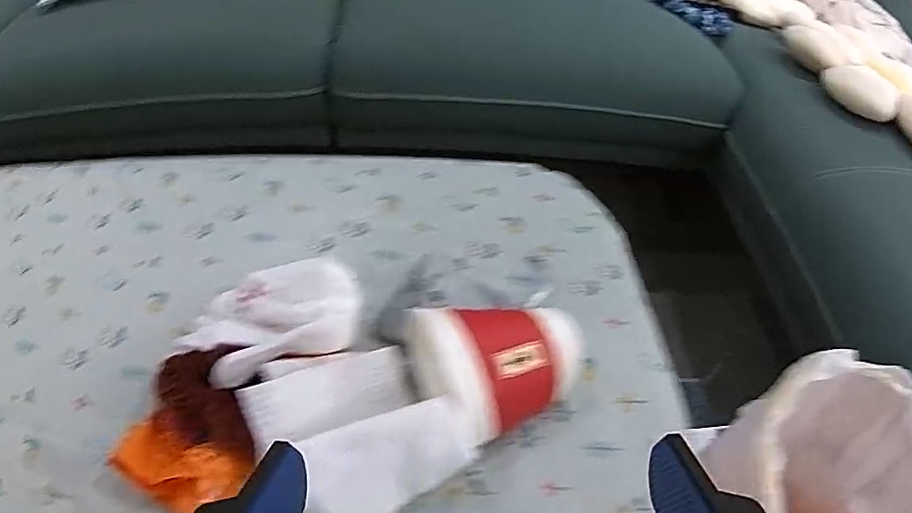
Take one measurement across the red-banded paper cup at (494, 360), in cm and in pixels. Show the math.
Physical size: about 7.3 cm
Endpoints: (494, 309), (494, 437)
Size in pixels = 437 - 309 = 128 px
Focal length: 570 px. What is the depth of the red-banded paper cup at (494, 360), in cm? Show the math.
Distance from the camera = focal length * physical size / size in pixels = 570 * 7.3 / 128 = 32.5 cm
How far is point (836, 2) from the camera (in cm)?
111.3
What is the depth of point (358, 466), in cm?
26.6
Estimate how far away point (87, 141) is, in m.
0.748
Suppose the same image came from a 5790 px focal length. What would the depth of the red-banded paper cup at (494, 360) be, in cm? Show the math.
Distance from the camera = focal length * physical size / size in pixels = 5790 * 7.3 / 128 = 330.2 cm
